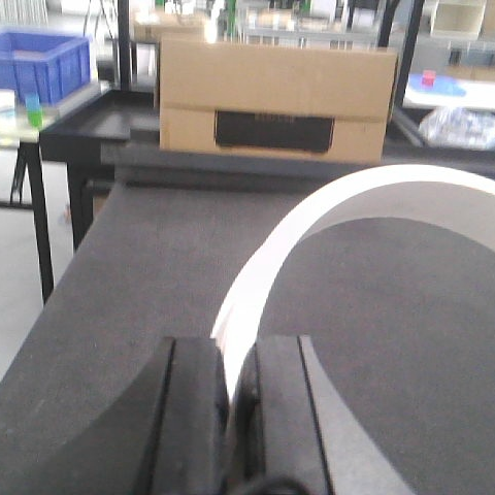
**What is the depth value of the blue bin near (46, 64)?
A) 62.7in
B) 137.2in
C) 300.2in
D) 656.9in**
A

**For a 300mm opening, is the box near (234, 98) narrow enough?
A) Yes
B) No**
A

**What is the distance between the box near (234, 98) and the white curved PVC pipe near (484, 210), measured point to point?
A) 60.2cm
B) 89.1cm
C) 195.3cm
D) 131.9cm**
B

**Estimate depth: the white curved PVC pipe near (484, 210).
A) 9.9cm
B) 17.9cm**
B

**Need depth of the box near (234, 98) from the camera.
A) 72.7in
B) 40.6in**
B

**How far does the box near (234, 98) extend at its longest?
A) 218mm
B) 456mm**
B

